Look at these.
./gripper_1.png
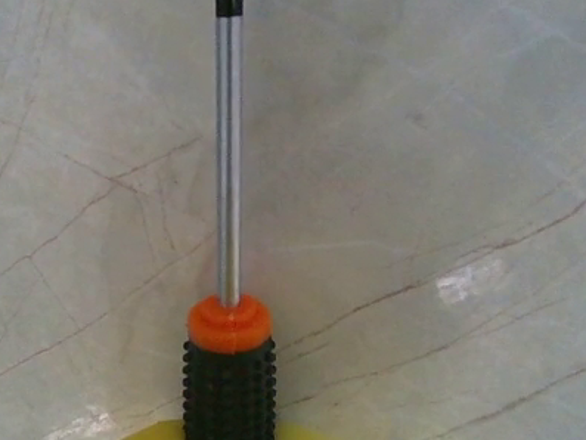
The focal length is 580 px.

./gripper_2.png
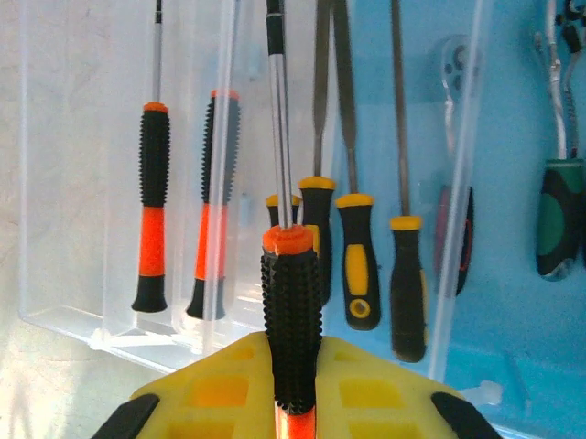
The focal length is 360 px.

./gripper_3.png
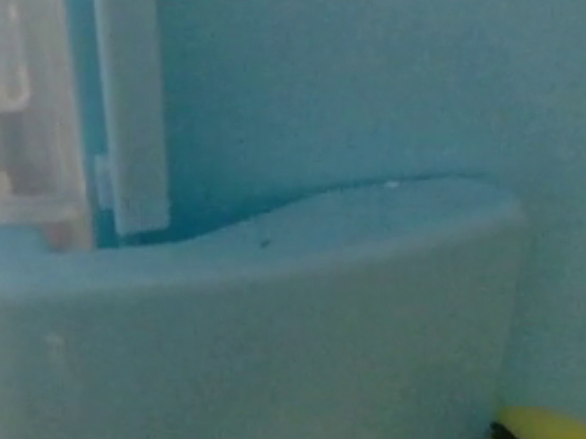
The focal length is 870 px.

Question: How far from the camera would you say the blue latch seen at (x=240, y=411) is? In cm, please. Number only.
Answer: 7.9

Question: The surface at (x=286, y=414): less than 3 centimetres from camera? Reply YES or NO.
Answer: NO

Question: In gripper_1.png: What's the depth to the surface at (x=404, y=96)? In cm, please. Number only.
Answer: 7.3

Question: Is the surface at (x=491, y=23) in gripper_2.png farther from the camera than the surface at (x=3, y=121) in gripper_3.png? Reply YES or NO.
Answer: YES

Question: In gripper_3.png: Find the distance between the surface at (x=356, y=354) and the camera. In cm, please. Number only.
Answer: 8.1

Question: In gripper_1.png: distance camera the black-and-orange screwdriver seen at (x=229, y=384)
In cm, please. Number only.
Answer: 7.7

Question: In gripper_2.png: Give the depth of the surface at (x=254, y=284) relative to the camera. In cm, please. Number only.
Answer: 28.0

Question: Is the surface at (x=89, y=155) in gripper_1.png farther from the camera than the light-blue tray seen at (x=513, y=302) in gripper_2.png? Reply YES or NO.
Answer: NO

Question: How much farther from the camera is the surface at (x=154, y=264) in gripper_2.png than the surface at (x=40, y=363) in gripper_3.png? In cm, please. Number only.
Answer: 9.2

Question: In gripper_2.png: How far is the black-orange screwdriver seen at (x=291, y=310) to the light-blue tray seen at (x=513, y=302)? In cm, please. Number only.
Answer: 18.6

